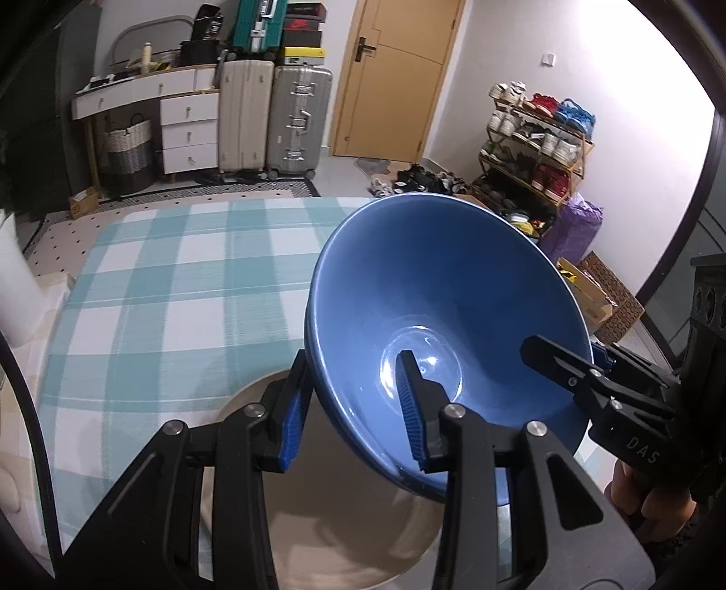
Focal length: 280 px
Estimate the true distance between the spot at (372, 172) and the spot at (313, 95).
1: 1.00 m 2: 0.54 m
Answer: 1: 1.00 m
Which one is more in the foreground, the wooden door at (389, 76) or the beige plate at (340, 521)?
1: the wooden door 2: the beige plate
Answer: 2: the beige plate
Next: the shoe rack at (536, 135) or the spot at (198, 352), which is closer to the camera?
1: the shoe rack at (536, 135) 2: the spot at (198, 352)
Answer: 2: the spot at (198, 352)
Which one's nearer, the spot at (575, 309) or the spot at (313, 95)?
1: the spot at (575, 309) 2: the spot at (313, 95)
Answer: 1: the spot at (575, 309)
